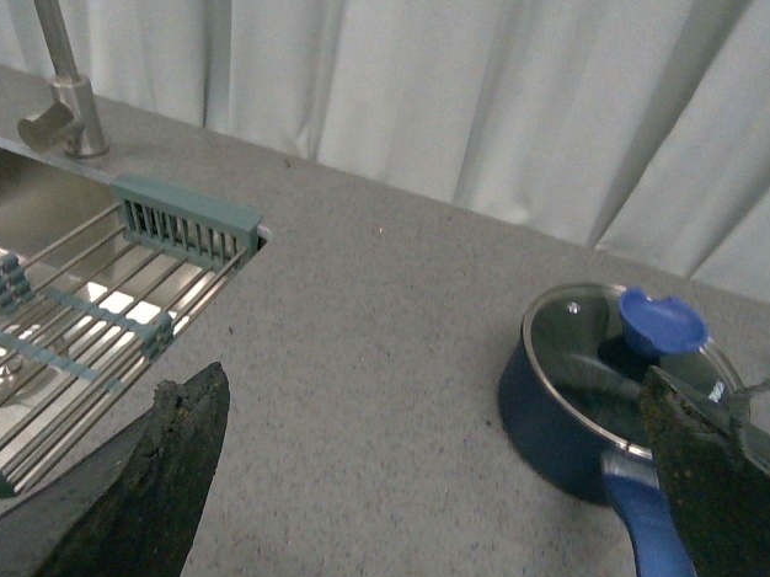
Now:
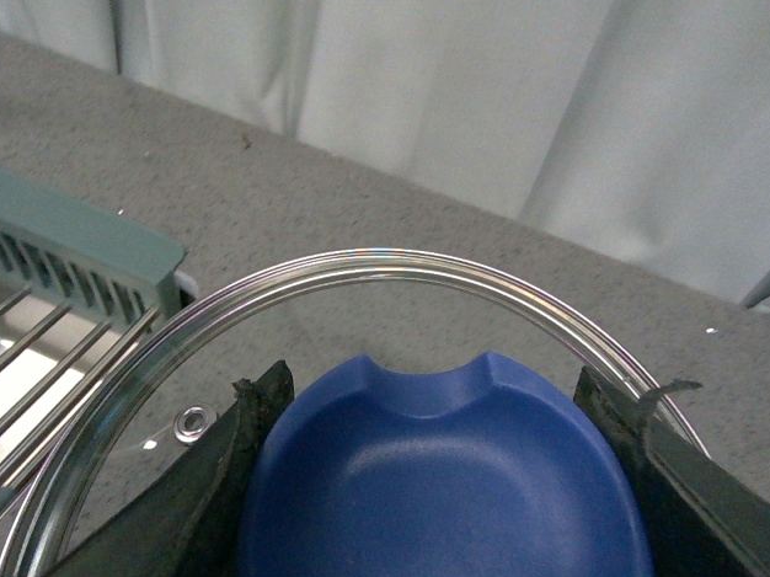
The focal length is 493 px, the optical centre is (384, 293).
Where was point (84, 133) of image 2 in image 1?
[193, 160]
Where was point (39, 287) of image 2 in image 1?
[170, 246]
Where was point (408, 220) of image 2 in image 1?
[385, 203]
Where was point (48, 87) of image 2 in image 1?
[167, 136]
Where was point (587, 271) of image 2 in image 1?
[491, 228]
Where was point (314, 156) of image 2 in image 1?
[328, 171]
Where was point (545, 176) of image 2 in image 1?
[465, 176]
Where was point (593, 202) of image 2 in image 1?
[493, 189]
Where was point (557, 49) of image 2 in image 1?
[458, 104]
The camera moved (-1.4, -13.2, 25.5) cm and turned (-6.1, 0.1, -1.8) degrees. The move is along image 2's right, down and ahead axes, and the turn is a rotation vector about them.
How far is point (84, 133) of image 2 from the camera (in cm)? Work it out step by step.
Match in image 1: (193, 160)
Lens distortion: small
Corrected for the turn = (193, 160) rotated by (6.1, -0.1, 1.8) degrees = (190, 95)
Parallax in x = 190 − 84 = 106 px
Pixels from centre = 190 − 384 = -194 px
Depth = (focal length × move right − pixels from centre × move ahead) ÷ parallax = (493 × (-1.4) − (-194) × 25.5) ÷ 106 = (-690.2 − (-4947)) ÷ 106 = 4256.8 ÷ 106 = 40.2 cm
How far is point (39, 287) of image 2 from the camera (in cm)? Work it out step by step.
Match in image 1: (170, 246)
Lens distortion: small
Corrected for the turn = (170, 246) rotated by (6.1, -0.1, 1.8) degrees = (168, 185)
Parallax in x = 168 − 39 = 129 px
Pixels from centre = 168 − 384 = -216 px
Depth = (focal length × move right − pixels from centre × move ahead) ÷ parallax = (493 × (-1.4) − (-216) × 25.5) ÷ 129 = (-690.2 − (-5508)) ÷ 129 = 4817.8 ÷ 129 = 37.3 cm
